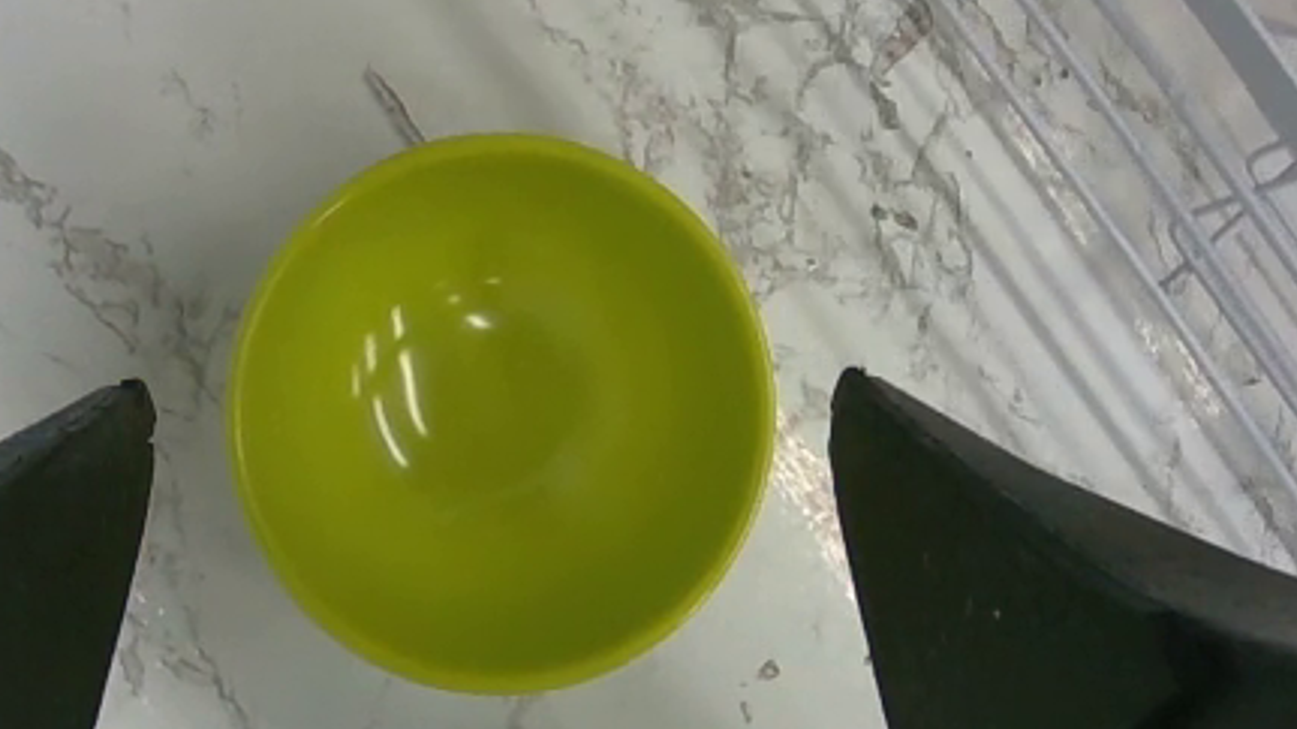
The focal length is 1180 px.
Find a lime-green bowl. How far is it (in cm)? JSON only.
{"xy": [501, 378], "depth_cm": 28.3}
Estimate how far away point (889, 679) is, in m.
0.13
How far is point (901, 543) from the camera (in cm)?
12.3
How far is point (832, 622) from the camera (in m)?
0.30
